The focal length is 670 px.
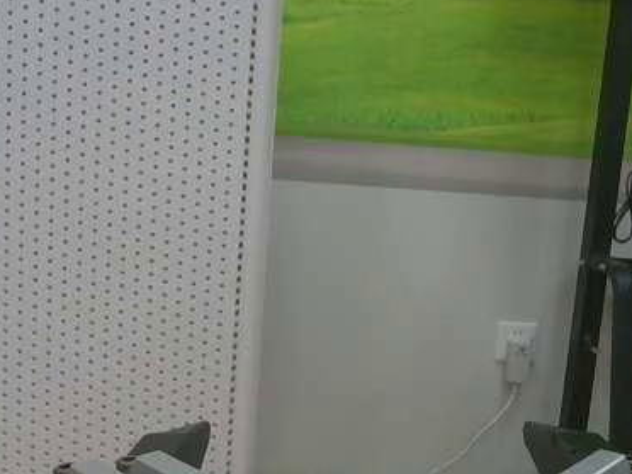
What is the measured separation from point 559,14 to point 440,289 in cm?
58.6

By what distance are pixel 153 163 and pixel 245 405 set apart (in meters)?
0.316

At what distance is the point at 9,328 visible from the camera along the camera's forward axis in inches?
31.79

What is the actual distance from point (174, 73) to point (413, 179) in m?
0.653

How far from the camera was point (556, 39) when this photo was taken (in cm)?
131.8

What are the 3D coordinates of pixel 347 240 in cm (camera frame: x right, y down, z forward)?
(6.5, 0.7, 133.9)

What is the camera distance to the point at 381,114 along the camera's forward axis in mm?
1320

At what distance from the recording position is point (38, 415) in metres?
0.817

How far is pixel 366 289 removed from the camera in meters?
1.348

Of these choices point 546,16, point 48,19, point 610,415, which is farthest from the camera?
point 546,16

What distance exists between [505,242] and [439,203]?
0.159 meters

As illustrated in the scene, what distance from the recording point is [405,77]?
4.318 ft

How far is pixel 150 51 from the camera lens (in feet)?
2.585

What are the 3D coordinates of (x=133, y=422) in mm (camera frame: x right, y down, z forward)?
(-225, 229, 821)

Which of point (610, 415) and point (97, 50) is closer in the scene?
point (97, 50)

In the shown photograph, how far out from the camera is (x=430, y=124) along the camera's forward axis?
1.324 m
